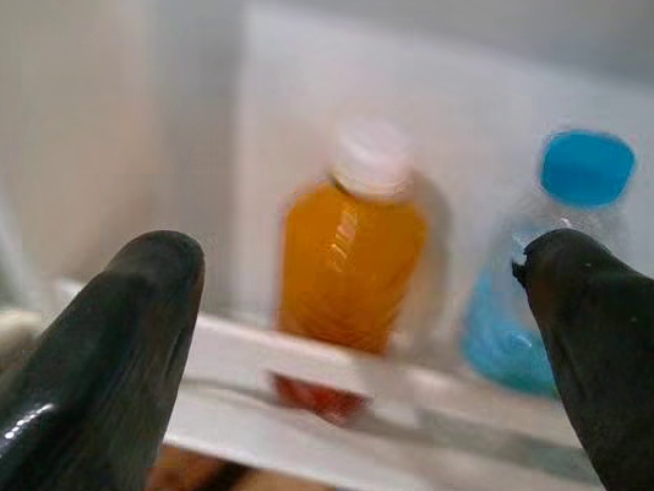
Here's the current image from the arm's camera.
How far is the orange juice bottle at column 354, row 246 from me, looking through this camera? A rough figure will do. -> about 21 centimeters
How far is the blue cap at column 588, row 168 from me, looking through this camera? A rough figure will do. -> about 16 centimeters
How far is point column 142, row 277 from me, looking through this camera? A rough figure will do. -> about 8 centimeters
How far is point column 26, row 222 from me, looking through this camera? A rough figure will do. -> about 19 centimeters
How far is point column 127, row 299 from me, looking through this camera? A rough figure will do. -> about 7 centimeters
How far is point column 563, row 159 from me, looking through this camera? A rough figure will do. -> about 16 centimeters
